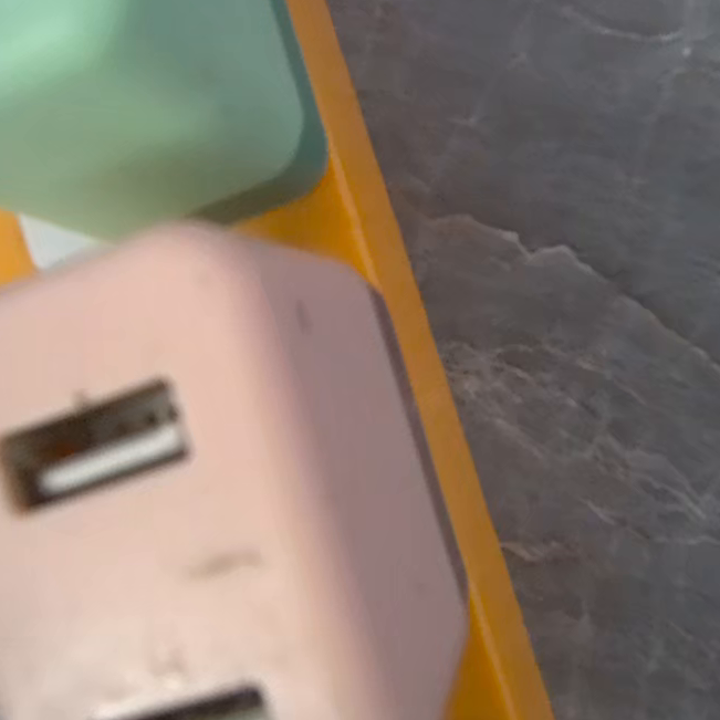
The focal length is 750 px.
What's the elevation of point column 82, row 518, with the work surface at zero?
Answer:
Relative to the work surface, the height of point column 82, row 518 is 3.0 inches.
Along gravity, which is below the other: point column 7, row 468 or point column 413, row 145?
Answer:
The one that's lower is point column 413, row 145.
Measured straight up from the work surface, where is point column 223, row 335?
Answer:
Measured up from the work surface, point column 223, row 335 is at 3.0 inches.
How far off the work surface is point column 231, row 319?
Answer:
Measured up from the work surface, point column 231, row 319 is at 3.0 inches.
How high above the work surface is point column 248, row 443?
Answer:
Measured up from the work surface, point column 248, row 443 is at 3.0 inches.
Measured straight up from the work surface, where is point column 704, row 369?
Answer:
Relative to the work surface, the height of point column 704, row 369 is 0.0 inches.
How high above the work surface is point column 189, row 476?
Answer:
Measured up from the work surface, point column 189, row 476 is at 3.0 inches.
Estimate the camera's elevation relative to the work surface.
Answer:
The camera is 4.6 inches above the work surface.
